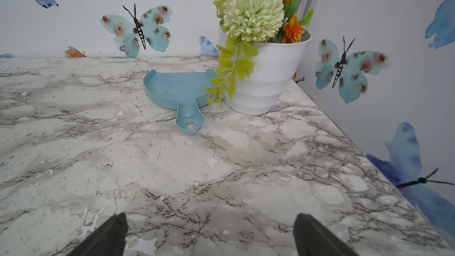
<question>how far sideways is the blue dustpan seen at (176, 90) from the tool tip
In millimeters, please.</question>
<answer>Left: 56 mm.</answer>
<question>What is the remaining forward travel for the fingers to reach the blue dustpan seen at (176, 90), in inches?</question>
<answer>10.3 in.</answer>
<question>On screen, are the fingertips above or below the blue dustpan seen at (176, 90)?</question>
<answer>Below.</answer>
